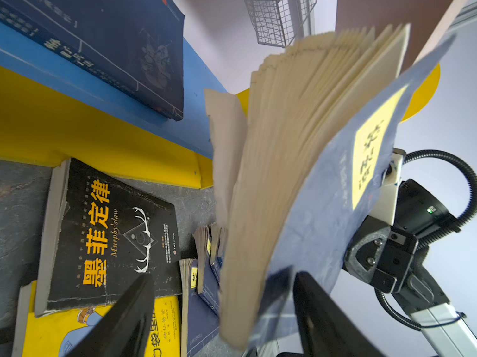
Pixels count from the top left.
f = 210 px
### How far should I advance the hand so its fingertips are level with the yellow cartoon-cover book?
about 4.2 centimeters

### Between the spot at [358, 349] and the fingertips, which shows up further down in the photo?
the spot at [358, 349]

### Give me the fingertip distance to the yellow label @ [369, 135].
about 8.7 centimeters

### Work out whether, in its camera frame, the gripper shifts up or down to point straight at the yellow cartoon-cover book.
down

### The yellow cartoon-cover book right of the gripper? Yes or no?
no

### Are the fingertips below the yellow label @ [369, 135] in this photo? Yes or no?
yes

